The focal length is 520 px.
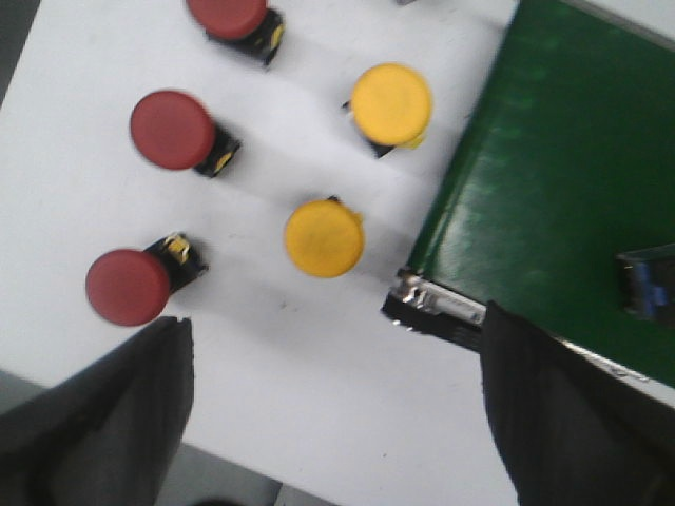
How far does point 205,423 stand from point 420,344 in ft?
0.467

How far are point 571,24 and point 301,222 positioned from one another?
156 millimetres

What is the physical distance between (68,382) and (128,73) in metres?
0.267

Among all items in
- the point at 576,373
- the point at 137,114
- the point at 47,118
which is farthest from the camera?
the point at 47,118

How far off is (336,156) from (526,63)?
118 mm

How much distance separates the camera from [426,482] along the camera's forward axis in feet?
1.079

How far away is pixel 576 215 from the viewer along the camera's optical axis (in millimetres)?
249

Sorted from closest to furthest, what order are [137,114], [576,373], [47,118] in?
1. [576,373]
2. [137,114]
3. [47,118]

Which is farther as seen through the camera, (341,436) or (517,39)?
(341,436)

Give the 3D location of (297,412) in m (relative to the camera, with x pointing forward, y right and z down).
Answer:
(0.324, -0.025, 0.114)

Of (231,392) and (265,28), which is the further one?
(231,392)

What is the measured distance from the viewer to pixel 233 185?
314mm

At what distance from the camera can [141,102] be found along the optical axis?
0.781 feet

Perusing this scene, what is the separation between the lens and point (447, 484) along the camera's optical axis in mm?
329

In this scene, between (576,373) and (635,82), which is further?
(635,82)

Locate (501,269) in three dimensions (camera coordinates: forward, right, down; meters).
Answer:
(0.250, 0.079, 0.019)

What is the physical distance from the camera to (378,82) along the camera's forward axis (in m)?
0.239

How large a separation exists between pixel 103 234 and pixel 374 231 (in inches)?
6.46

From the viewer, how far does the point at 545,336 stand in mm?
103

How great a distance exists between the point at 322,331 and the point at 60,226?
0.170 metres

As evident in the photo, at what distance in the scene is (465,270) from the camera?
25.0 cm

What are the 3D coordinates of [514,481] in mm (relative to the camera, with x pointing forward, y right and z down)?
(98, 33, 47)

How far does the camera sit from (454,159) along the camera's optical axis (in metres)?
0.254
